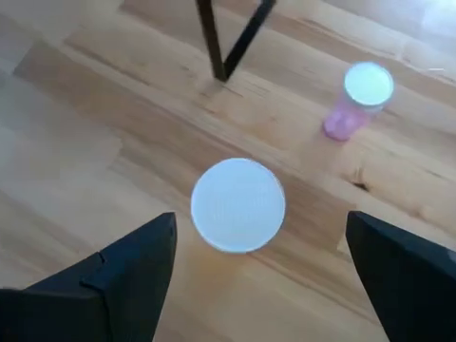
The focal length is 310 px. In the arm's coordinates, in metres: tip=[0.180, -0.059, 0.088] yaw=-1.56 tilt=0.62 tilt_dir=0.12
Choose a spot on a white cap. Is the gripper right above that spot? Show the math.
White cap: pixel (237, 199)
Going straight down, the gripper lands at: (264, 230)
Offset right in the picture ≈ -0.012 m
Offset up in the picture ≈ 0.013 m
Picture right, in the arm's axes = (cos(yaw), sin(yaw)) = (cos(-1.56), sin(-1.56)) = (0.011, -1.000)
Picture up, in the arm's axes = (-sin(yaw), cos(yaw)) = (1.000, 0.011)
Move = offset right * picture right + offset up * picture up = -0.012 * (0.011, -1.000) + 0.013 * (1.000, 0.011) = (0.013, 0.012) m
New position = tip + move = (0.180, -0.059) + (0.013, 0.012) = (0.193, -0.047) m
Length of the move = sqrt(0.013^2 + 0.012^2) = 0.018 m
Lined up (within 0.02 m)? 0.018 < 0.02, so yes
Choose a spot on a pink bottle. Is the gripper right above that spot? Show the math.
Pink bottle: pixel (362, 100)
Going straight down, the gripper lands at: (264, 230)
Offset right in the picture ≈ 0.055 m
Offset up in the picture ≈ 0.069 m
Picture right, in the arm's axes = (cos(yaw), sin(yaw)) = (cos(-1.56), sin(-1.56)) = (0.011, -1.000)
Picture up, in the arm's axes = (-sin(yaw), cos(yaw)) = (1.000, 0.011)
Move = offset right * picture right + offset up * picture up = 0.055 * (0.011, -1.000) + 0.069 * (1.000, 0.011) = (0.070, -0.054) m
New position = tip + move = (0.180, -0.059) + (0.070, -0.054) = (0.250, -0.113) m
Length of the move = sqrt(0.070^2 + (-0.054)^2) = 0.088 m
Lined up (within 0.02 m)? 0.088 >= 0.02, so no
